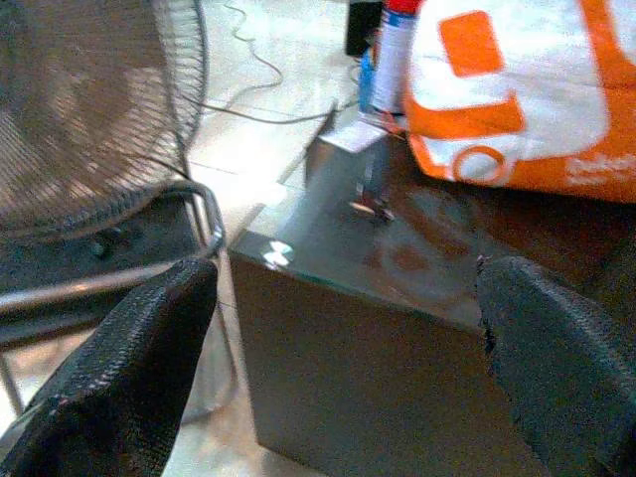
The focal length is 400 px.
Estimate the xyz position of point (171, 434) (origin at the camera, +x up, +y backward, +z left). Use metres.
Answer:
(-0.037, -0.074, 0.027)

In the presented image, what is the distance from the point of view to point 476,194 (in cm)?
46.3

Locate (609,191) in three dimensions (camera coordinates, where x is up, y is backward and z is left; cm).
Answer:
(4.8, -42.4, -31.0)

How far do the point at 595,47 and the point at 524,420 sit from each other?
0.39m

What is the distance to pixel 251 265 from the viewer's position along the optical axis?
38.0cm

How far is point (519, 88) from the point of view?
38.8 cm

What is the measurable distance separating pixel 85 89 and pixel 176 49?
108 millimetres

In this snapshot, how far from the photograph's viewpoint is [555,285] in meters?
0.08

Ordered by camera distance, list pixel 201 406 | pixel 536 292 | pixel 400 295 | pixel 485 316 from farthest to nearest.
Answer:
pixel 201 406 → pixel 400 295 → pixel 485 316 → pixel 536 292

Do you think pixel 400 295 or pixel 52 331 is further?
pixel 52 331

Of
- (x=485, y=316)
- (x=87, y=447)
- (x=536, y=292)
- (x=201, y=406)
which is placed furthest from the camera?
(x=201, y=406)

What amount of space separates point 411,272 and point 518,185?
0.588ft

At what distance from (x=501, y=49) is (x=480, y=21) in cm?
3.3

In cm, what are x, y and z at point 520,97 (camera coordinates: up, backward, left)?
(13.5, -39.2, -19.8)

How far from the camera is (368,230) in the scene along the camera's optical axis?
0.41m

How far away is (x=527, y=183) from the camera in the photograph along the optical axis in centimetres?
43.9

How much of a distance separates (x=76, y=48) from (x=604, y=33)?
50.0 centimetres

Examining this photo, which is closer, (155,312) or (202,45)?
(155,312)

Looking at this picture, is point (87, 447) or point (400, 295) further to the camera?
point (400, 295)

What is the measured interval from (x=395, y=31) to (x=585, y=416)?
1.827ft

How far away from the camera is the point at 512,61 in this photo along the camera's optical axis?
14.94 inches

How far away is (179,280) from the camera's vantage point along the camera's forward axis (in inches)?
3.29

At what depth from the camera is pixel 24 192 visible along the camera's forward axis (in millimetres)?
448
